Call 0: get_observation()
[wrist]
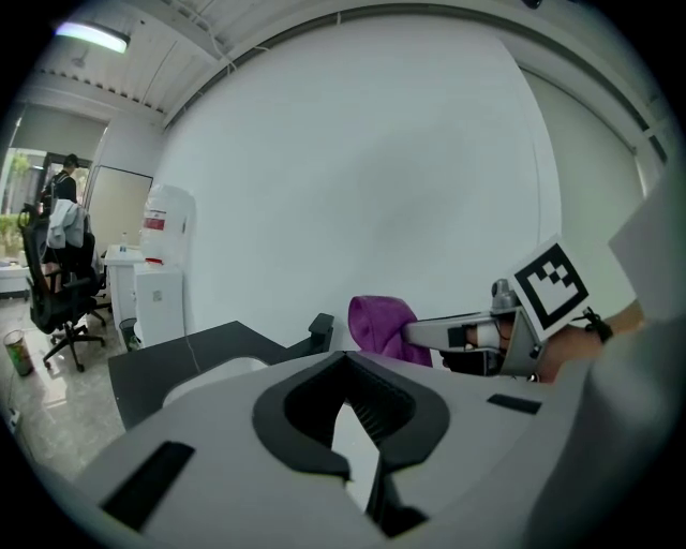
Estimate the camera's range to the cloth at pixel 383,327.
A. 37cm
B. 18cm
B. 18cm
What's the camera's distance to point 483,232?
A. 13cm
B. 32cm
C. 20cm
B. 32cm
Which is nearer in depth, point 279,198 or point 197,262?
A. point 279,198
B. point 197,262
A. point 279,198
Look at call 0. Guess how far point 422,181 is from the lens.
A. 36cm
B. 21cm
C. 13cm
A. 36cm
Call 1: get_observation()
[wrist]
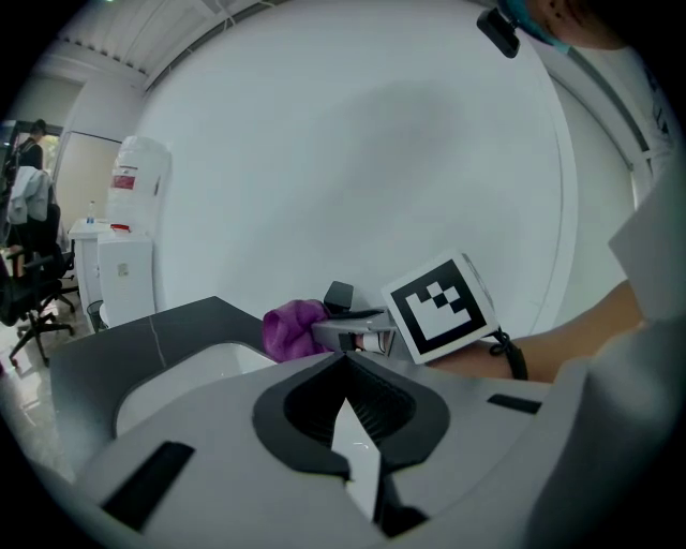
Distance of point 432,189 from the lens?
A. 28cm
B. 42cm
A. 28cm
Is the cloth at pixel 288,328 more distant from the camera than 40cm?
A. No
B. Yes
A. No
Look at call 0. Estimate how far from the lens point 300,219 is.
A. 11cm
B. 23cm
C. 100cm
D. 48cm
D. 48cm
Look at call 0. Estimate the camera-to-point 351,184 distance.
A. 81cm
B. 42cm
B. 42cm
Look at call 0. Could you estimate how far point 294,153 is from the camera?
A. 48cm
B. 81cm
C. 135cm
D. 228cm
A. 48cm
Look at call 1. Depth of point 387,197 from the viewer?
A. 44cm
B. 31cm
B. 31cm
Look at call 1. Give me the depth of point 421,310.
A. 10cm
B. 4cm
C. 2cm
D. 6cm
A. 10cm
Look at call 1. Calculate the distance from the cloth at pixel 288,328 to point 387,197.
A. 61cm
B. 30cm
B. 30cm
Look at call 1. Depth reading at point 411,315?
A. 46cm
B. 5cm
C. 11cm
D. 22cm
C. 11cm
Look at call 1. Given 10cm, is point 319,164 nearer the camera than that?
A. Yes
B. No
B. No
